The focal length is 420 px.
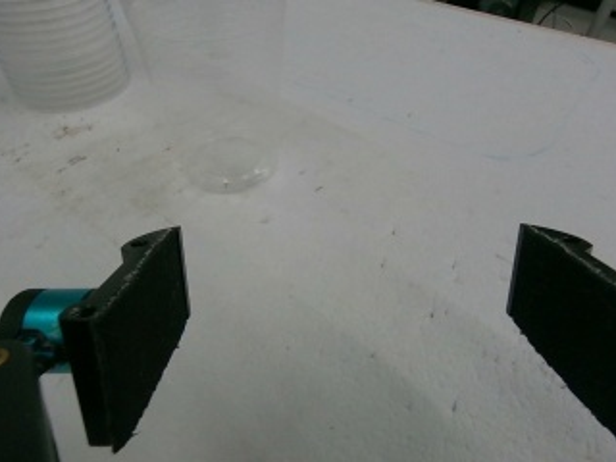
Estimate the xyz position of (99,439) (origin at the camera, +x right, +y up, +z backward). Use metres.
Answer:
(-0.033, -0.033, -0.066)

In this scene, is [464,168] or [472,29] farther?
[472,29]

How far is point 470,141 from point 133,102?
0.200m

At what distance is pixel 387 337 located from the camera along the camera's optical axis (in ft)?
0.475

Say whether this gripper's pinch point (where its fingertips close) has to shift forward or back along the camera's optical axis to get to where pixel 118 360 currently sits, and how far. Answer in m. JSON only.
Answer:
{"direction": "back", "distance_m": 0.044}

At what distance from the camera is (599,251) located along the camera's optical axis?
0.173 m

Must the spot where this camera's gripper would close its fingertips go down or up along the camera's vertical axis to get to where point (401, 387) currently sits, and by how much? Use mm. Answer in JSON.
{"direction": "down", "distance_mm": 43}

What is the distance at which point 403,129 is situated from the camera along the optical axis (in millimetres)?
236

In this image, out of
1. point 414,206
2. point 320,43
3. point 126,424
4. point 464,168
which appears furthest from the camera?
point 320,43

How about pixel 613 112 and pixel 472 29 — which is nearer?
pixel 613 112

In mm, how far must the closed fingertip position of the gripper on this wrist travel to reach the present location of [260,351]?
50

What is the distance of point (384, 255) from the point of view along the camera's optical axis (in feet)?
0.562

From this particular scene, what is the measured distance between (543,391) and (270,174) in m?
0.143

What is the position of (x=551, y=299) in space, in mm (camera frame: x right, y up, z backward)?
(51, -14, -87)

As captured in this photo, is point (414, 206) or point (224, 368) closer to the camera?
point (224, 368)

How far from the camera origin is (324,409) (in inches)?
5.02

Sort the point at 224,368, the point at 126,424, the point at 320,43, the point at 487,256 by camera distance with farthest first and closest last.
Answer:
1. the point at 320,43
2. the point at 487,256
3. the point at 224,368
4. the point at 126,424

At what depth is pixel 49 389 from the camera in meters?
0.113

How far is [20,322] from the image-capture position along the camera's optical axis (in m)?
0.071

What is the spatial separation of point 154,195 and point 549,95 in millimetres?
246

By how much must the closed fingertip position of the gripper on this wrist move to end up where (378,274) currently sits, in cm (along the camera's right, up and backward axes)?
(2.0, -1.1, -5.2)

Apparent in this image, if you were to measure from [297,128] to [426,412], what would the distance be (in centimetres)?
16.3

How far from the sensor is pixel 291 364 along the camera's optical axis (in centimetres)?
13.8

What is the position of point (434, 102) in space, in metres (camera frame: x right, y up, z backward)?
(0.078, 0.079, -0.258)

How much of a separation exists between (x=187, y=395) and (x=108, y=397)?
7.0 cm

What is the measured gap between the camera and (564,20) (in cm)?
154.7

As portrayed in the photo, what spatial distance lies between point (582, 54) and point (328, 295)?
0.956 ft
